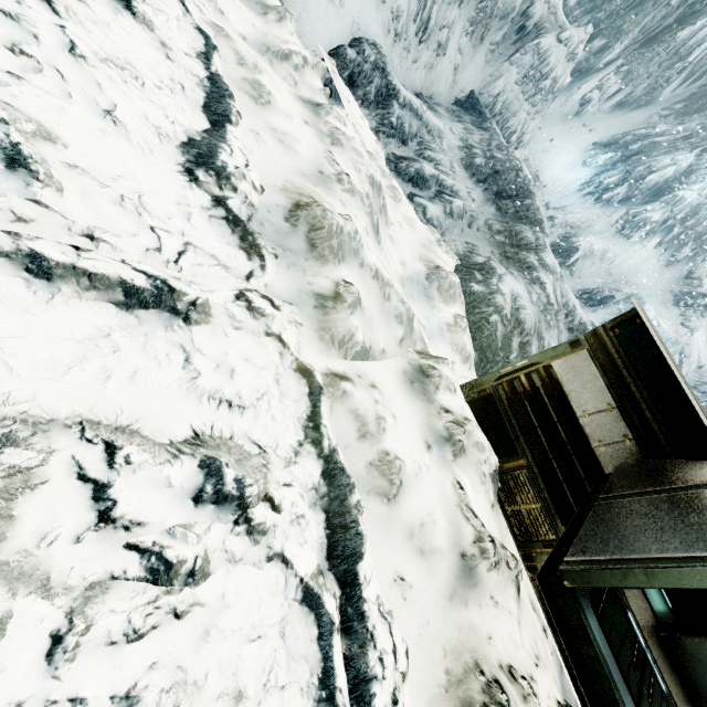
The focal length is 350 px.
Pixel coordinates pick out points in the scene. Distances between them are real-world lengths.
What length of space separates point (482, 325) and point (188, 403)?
357 inches

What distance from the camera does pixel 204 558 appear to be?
2648 millimetres

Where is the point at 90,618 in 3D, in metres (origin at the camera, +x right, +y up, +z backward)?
(-1.51, -1.52, -2.03)

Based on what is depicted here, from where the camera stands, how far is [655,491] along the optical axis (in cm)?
416

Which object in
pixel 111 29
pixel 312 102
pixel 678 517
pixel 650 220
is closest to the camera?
pixel 678 517

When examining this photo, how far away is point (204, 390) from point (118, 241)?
63.4 inches

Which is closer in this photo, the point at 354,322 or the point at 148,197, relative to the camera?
the point at 148,197

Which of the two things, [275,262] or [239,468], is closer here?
[239,468]

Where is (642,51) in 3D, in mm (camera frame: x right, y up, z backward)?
(21617, 22609, -26453)

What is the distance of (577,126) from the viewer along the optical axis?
2773 cm

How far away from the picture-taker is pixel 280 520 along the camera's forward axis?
3.31 m

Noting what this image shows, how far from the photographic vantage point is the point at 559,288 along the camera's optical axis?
14.0 m

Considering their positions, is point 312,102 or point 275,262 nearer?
point 275,262

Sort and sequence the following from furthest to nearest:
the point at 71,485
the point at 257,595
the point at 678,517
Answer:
the point at 678,517
the point at 257,595
the point at 71,485

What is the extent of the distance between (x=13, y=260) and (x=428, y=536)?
5.28 meters

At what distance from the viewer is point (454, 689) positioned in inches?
161

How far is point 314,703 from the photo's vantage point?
2988 millimetres

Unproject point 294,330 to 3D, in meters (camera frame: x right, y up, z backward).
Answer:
(-0.80, 0.31, -4.80)

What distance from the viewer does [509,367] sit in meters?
6.89

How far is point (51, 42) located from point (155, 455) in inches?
168

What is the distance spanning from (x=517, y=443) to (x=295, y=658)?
17.6ft

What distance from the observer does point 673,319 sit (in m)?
23.2

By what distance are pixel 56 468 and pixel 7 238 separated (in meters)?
1.79
